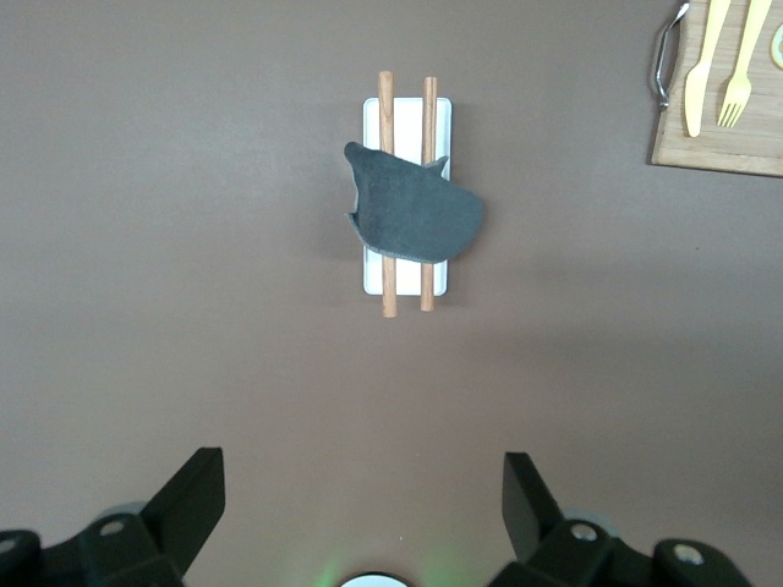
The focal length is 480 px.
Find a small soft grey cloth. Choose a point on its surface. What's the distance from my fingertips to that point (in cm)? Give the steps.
Where the fingertips would meet: pixel (365, 477), depth ≈ 16.4 cm
Small soft grey cloth: pixel (414, 217), depth ≈ 48.4 cm
Forward = object depth − fingertip depth = 48.4 − 16.4 = 32.0 cm
Right of the fingertips ≈ 2.9 cm
Down from the fingertips ≈ -14.6 cm
Total distance = √(forward² + right² + down²) = √(32.0² + 2.9² + (-14.6)²) = 35.3 cm
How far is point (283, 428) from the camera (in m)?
0.66
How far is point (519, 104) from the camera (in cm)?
56.8
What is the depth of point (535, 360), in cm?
62.7
